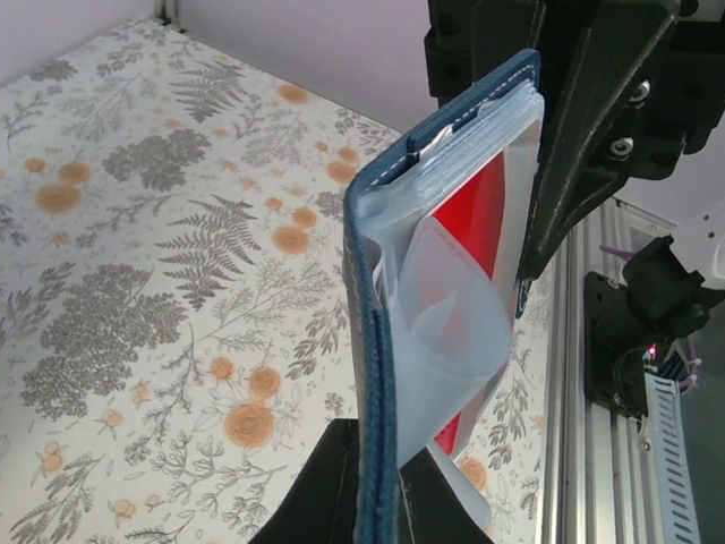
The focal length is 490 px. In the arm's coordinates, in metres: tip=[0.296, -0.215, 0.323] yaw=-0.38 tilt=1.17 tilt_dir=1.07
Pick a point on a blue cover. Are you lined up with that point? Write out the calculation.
Blue cover: pixel (363, 305)
Going straight down, the gripper lands at: (372, 448)
Offset right in the picture ≈ -0.009 m
Offset up in the picture ≈ 0.015 m
Picture right, in the arm's axes = (cos(yaw), sin(yaw)) = (cos(-0.38), sin(-0.38)) = (0.929, -0.371)
Picture up, in the arm's axes = (-sin(yaw), cos(yaw)) = (0.371, 0.929)
Move = offset right · picture right + offset up · picture up = -0.009 · (0.929, -0.371) + 0.015 · (0.371, 0.929) = (-0.003, 0.017) m
New position = tip + move = (0.296, -0.215) + (-0.003, 0.017) = (0.293, -0.198) m
Distance to move = √((-0.003)² + 0.017²) = 0.017 m
Lined up (within 0.02 m)? 0.017 < 0.02, so yes
